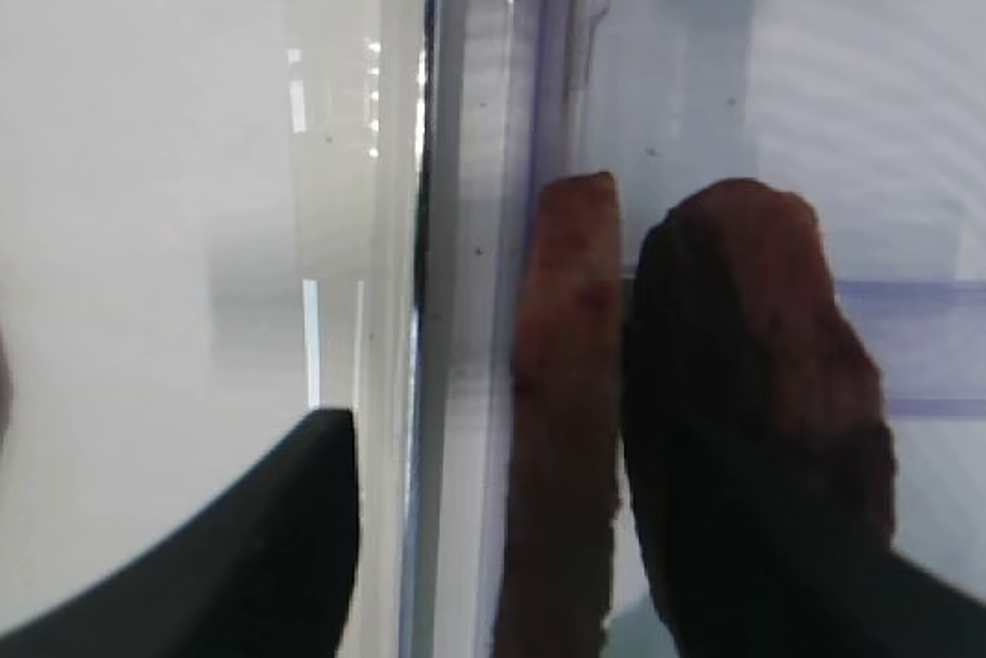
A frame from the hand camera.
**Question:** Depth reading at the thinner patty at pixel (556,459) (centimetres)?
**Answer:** 12.4

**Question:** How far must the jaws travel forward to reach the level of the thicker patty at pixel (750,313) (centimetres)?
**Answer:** 1.1

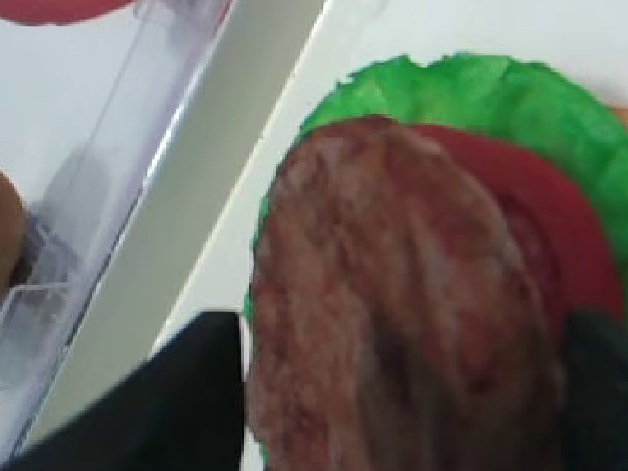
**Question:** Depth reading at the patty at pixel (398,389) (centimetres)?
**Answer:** 10.9

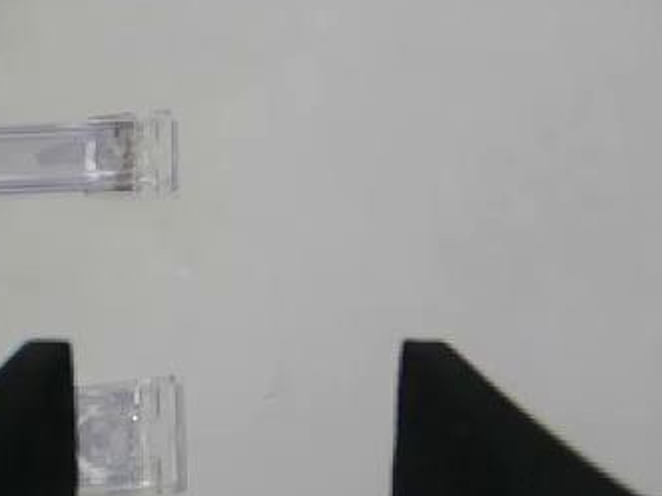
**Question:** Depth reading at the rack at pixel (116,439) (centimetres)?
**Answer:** 33.6

